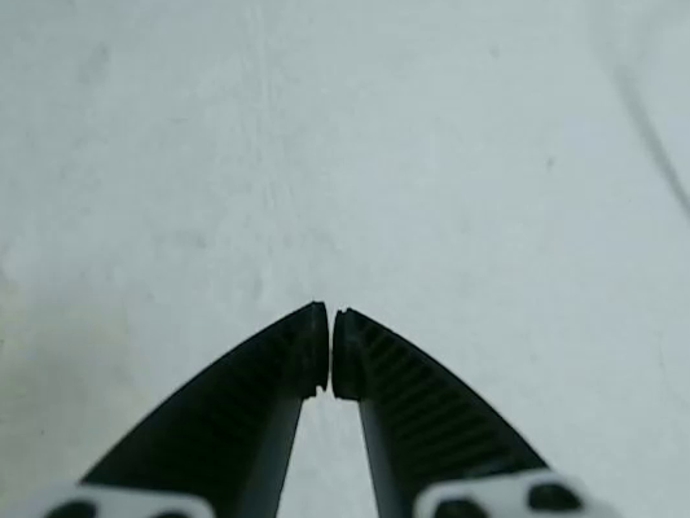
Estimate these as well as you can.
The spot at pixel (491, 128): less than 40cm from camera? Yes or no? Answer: yes
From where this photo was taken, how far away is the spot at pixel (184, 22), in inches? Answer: 12.2in, roughly.
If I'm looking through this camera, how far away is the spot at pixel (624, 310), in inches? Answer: Approximately 11.4in.
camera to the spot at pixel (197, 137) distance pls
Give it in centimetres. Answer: Approximately 29.0cm.
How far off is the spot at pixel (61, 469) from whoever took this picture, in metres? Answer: About 0.238m.
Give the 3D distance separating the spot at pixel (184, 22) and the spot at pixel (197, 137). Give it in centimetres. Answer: Estimated: 7.0cm.
